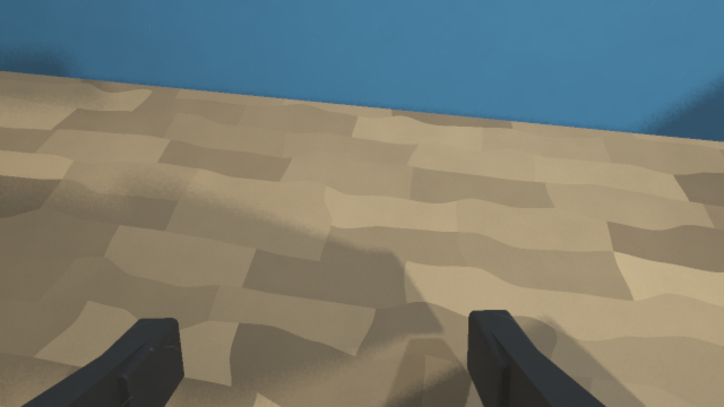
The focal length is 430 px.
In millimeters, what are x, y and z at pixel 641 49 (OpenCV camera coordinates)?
(319, -176, 490)

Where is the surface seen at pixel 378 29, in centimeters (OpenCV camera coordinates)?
(2.0, -21.0, 52.2)

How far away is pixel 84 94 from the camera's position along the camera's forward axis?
223 millimetres

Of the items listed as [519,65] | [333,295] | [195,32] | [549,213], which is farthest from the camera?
[195,32]

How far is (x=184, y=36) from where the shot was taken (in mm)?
570

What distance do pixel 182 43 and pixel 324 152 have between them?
0.483 metres

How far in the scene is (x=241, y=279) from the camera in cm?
15.2

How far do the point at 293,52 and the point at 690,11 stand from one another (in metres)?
0.449

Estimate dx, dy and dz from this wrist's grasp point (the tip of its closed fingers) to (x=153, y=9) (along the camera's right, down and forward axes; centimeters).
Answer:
(-25.5, -28.5, 42.9)

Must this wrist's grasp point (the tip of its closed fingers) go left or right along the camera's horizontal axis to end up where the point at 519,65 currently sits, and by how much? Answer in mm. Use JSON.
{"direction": "right", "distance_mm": 203}

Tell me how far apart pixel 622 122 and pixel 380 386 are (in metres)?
0.575

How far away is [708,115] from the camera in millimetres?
540

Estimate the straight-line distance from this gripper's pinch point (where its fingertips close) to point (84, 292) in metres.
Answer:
0.092

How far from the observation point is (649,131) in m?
0.570

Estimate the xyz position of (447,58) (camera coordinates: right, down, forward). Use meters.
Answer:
(0.106, -0.181, 0.535)

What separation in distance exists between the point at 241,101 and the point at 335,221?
0.093m

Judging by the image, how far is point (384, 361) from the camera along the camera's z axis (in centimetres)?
13.4

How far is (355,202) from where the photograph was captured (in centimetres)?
17.6

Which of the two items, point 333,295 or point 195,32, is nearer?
point 333,295

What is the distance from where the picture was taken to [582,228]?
0.167 m

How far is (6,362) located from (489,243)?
164mm

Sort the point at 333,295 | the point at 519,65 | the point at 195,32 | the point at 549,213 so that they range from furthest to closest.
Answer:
1. the point at 195,32
2. the point at 519,65
3. the point at 549,213
4. the point at 333,295

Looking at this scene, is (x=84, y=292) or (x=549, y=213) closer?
(x=84, y=292)

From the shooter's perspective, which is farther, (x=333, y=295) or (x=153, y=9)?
(x=153, y=9)

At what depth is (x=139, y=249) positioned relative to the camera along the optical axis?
16.0 centimetres

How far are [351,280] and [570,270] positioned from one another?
7.9cm
